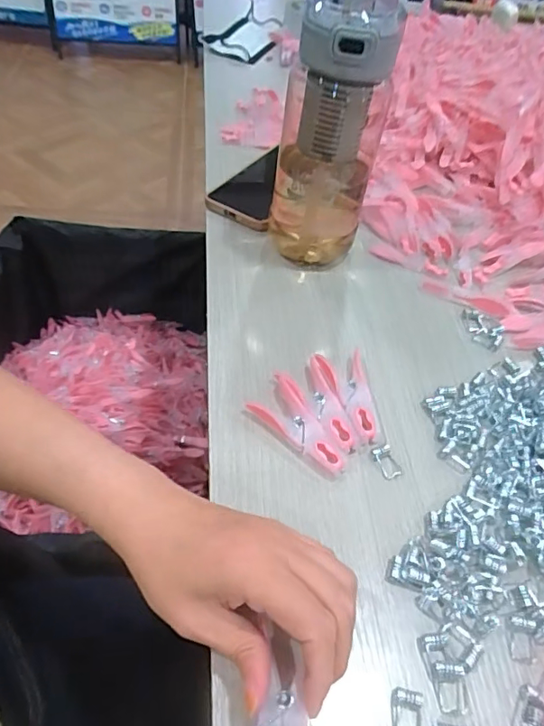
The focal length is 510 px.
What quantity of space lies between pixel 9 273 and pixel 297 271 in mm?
734

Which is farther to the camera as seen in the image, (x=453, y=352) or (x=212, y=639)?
(x=453, y=352)

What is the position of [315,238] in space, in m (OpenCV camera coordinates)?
(0.040, -0.116, 0.490)

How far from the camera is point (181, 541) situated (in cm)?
24.8

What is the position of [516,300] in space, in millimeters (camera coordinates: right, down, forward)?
(220, -56, 471)

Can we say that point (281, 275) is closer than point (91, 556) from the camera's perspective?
Yes

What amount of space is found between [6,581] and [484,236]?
1.882 ft

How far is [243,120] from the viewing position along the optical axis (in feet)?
2.124

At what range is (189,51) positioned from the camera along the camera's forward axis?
2381mm

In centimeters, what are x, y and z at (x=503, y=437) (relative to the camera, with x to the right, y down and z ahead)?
(16.4, 5.3, 36.6)

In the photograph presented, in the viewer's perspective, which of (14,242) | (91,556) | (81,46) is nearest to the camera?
(91,556)

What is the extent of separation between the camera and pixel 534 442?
1.181 feet

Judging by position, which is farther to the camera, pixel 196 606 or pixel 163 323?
pixel 163 323

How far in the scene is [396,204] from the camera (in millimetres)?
536

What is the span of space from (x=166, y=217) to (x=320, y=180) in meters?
1.487

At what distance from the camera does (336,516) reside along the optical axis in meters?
0.323

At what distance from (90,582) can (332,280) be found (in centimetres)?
37.4

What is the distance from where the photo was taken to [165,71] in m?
2.389

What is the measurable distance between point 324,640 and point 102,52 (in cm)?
271.5

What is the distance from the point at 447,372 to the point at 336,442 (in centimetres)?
11.8

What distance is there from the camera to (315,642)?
8.76 inches

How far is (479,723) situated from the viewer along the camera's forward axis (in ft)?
0.825

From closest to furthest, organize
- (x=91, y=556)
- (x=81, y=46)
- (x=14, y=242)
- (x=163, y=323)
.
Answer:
(x=91, y=556) → (x=14, y=242) → (x=163, y=323) → (x=81, y=46)
